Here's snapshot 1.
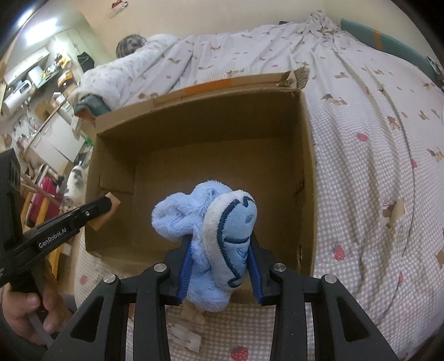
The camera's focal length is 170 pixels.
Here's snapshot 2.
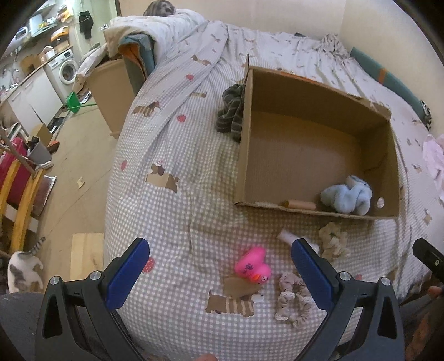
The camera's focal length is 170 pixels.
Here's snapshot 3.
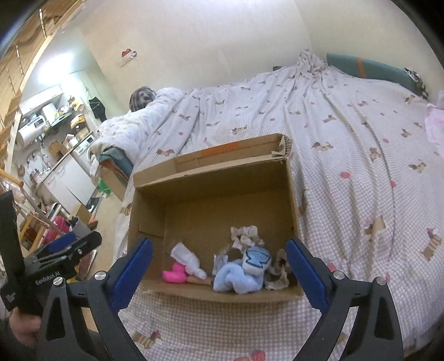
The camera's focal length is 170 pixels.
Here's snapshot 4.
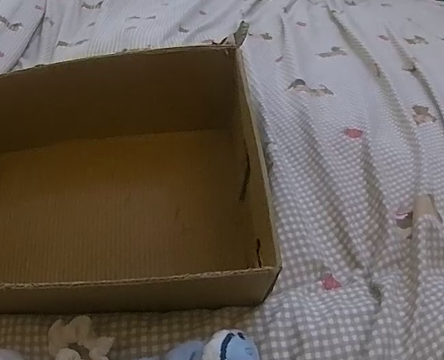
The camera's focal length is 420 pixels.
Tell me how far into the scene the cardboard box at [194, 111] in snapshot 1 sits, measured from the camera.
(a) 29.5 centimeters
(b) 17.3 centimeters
b
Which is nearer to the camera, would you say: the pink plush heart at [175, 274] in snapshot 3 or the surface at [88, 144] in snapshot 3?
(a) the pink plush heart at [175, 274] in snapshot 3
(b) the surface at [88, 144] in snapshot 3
a
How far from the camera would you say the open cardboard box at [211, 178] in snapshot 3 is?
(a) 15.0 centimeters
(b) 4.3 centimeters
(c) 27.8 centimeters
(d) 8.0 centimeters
c
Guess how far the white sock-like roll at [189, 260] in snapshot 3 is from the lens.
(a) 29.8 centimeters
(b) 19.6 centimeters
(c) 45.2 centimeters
a
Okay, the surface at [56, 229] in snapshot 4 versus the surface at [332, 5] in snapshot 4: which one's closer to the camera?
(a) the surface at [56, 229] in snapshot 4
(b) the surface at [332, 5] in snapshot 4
a
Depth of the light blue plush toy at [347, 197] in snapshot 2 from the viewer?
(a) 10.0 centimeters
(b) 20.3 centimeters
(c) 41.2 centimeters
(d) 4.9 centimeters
b
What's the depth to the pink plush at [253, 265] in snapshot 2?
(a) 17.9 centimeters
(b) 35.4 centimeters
a
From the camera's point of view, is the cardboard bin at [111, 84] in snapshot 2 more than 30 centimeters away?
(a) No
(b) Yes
b
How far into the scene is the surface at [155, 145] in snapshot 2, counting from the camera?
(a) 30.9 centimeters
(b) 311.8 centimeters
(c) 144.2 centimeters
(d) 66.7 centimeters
a
